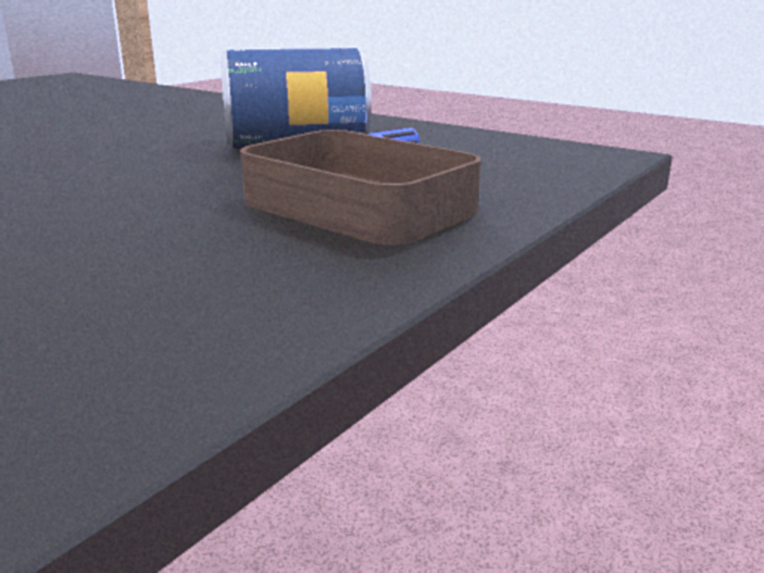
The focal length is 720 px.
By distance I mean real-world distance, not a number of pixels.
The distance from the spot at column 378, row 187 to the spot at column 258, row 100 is 207 mm.
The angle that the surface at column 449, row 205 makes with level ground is 90 degrees.
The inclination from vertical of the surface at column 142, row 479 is 89 degrees.
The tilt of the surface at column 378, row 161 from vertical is 0 degrees.
